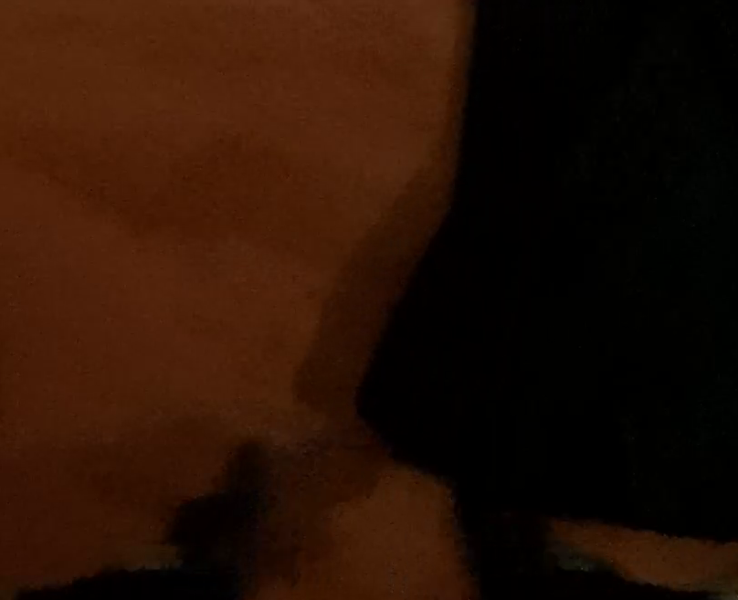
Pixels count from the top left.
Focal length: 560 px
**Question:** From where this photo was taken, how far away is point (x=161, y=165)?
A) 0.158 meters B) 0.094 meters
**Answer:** A

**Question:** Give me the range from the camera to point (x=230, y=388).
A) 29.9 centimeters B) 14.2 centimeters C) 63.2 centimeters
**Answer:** B

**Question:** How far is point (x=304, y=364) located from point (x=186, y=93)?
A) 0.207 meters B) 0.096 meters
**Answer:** B

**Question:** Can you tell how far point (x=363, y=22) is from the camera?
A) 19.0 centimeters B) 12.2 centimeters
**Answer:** A

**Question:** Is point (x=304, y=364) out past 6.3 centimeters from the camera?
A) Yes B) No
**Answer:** A

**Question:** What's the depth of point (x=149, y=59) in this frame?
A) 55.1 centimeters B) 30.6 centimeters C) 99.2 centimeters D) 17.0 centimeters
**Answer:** D

